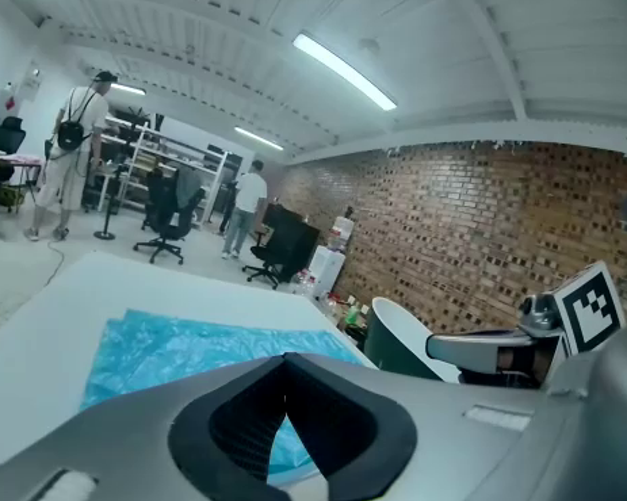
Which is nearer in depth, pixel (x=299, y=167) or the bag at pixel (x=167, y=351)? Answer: The bag at pixel (x=167, y=351).
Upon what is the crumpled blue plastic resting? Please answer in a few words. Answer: On the white table.
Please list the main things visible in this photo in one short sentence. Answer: The photo shows a gripper, a white table, blue plastic, office chairs, two people, shelves, ceiling lights and a brick wall.
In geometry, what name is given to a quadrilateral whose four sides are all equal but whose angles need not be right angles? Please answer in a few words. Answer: A rhombus.
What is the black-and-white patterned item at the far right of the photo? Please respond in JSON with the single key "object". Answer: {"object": "square fiducial marker"}
